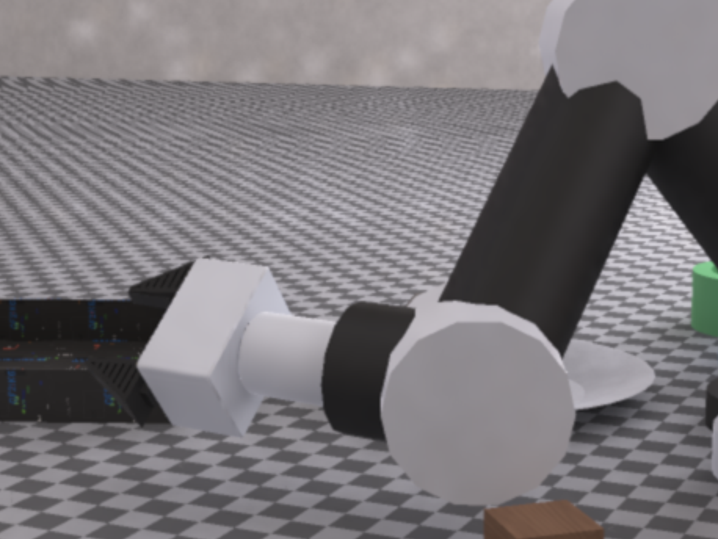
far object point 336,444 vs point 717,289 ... point 717,289
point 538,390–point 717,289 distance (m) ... 0.56
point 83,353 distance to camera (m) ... 1.24
